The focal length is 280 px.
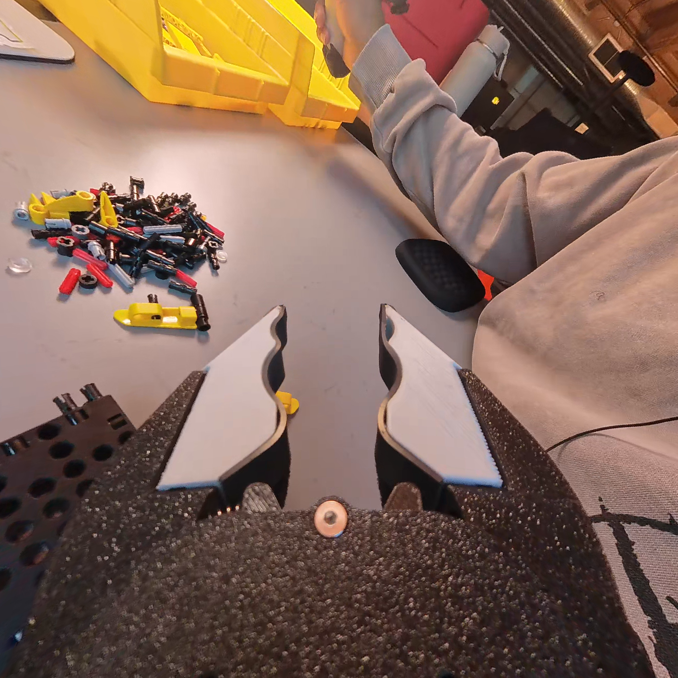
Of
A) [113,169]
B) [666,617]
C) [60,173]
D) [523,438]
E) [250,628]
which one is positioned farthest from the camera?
[113,169]

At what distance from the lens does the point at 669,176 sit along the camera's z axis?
0.262 metres

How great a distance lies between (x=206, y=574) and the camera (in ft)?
0.148

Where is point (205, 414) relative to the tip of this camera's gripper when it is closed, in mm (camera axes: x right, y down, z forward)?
(-36, 35, -75)

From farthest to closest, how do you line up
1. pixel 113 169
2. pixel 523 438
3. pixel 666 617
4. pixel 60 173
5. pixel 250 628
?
pixel 113 169 → pixel 60 173 → pixel 666 617 → pixel 523 438 → pixel 250 628

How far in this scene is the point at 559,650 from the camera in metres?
0.038

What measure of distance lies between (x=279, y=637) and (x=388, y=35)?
531 mm

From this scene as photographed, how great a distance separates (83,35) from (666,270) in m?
0.550

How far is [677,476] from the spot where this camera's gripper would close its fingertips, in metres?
0.204

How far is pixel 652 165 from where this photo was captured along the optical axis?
287mm

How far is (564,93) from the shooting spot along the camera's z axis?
14.754ft

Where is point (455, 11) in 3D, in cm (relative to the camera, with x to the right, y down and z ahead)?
(29.8, -83.9, 72.8)

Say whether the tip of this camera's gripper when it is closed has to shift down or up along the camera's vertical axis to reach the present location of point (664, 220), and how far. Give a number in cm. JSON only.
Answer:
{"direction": "up", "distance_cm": 8.4}

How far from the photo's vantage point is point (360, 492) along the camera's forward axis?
0.175 m

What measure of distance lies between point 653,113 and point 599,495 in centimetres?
716.0

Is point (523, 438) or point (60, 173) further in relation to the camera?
point (60, 173)

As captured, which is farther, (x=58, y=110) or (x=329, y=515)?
(x=58, y=110)

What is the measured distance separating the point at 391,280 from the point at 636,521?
0.279 m

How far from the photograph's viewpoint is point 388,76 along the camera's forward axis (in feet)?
1.215

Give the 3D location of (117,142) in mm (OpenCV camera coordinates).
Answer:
(-178, -157, 228)

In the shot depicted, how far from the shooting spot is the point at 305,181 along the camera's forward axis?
1.223ft

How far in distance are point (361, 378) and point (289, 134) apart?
1.329 feet

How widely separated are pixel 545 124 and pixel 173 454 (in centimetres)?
153.9

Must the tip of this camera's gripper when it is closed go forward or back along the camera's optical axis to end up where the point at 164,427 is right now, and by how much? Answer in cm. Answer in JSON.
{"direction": "back", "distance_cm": 7.9}

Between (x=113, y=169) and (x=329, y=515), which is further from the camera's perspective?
(x=113, y=169)

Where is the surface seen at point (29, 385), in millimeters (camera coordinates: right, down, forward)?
(-131, 20, 121)

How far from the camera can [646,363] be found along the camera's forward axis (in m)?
0.193
